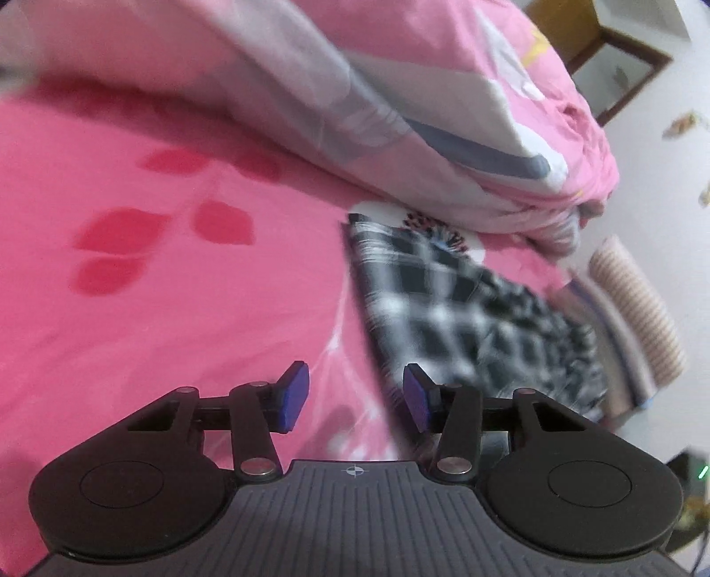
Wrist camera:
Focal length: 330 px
1. How much further from the camera does pixel (591, 137) appear to be than pixel (202, 266)?
0.313 meters
2. How far off is pixel (450, 322) from pixel (276, 331)?
0.141 meters
3. Of pixel (309, 347) and pixel (510, 171), which sits deeper in the scene?
Pixel (510, 171)
4. Which one's further back, pixel (450, 322) or pixel (276, 331)?
Pixel (450, 322)
5. In the actual world, pixel (309, 347) is how far from pixel (510, 171)?
0.295 meters
6. Estimate how far from the lens pixel (158, 139) is.
0.198 meters
7. Tell me the distance between pixel (202, 266) and pixel (591, 137).
0.696 meters
